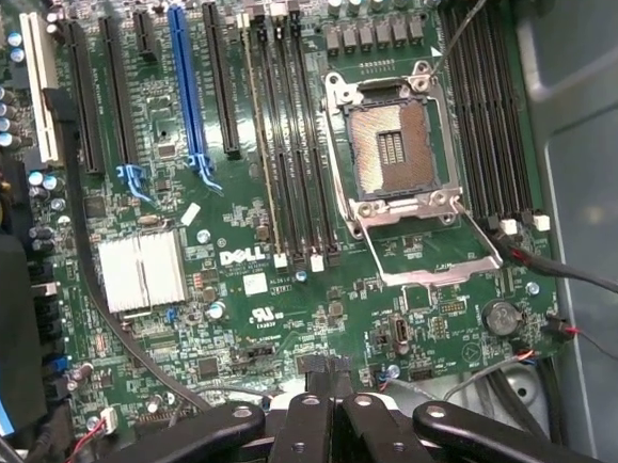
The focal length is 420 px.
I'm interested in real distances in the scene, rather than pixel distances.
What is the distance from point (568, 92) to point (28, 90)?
0.312 meters

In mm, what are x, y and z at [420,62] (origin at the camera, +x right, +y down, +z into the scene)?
(69, -105, 262)

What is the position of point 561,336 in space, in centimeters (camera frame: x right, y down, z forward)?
(14.7, 6.1, 24.2)

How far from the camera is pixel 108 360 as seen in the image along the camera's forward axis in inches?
9.72

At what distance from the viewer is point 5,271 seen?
0.206 meters

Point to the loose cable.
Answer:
(565, 270)

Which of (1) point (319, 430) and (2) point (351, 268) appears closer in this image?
(1) point (319, 430)

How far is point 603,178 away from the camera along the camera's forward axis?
0.712ft

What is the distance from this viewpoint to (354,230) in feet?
0.846

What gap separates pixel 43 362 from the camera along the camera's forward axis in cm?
23.2

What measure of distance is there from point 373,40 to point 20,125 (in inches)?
8.60

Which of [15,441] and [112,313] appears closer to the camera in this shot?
[15,441]

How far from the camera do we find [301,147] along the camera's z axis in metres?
0.256

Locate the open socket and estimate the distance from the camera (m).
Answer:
(395, 147), 0.259 m

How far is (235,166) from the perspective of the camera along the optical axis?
10.05 inches

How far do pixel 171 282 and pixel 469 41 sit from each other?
0.763 feet

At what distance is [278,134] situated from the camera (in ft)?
0.837

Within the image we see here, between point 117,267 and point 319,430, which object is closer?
point 319,430

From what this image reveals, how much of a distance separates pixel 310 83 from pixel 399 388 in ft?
0.645
